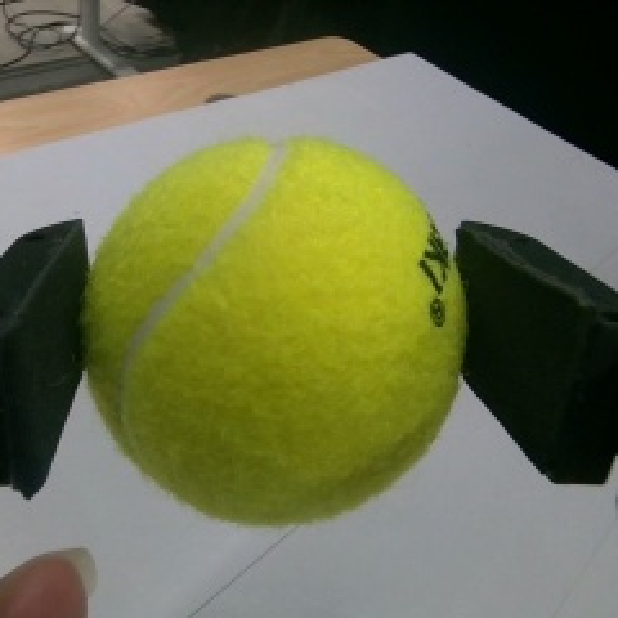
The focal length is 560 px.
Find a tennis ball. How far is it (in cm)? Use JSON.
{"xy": [274, 310], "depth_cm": 8.2}
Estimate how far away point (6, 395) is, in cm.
7.7
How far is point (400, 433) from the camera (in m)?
0.089
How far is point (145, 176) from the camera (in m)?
0.383
